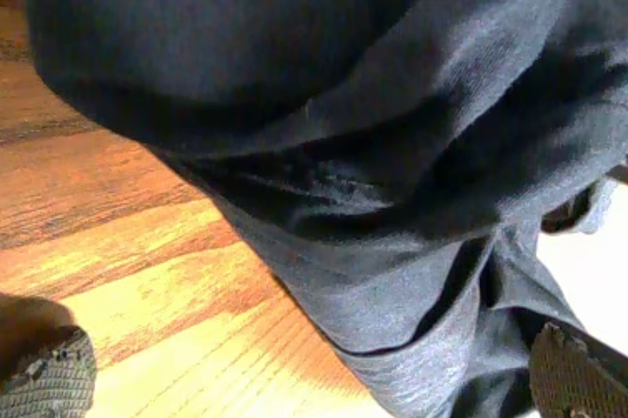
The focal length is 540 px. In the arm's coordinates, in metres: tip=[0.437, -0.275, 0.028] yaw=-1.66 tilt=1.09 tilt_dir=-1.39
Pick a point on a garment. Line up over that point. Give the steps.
Garment: at (368, 34)
Going straight down, the gripper lands at: (150, 302)
Error right in the image ≈ -0.011 m (measured in the arm's xy plane; from this camera angle, the point appears right of the landing spot)
Error up in the image ≈ 0.054 m
Image right, in the arm's axes = (cos(yaw), sin(yaw)) = (cos(-1.66), sin(-1.66)) = (-0.089, -0.996)
Image up, in the arm's axes = (-sin(yaw), cos(yaw)) = (0.996, -0.089)
Move = error right × image right + error up × image up = -0.011 × (-0.089, -0.996) + 0.054 × (0.996, -0.089) = (0.055, 0.006) m
New position = tip + move = (0.437, -0.275) + (0.055, 0.006) = (0.492, -0.269) m
Length of the move = √(0.055² + 0.006²) = 0.055 m
Lined up before moving (within 0.02 m)? 0.055 ≥ 0.02, so no
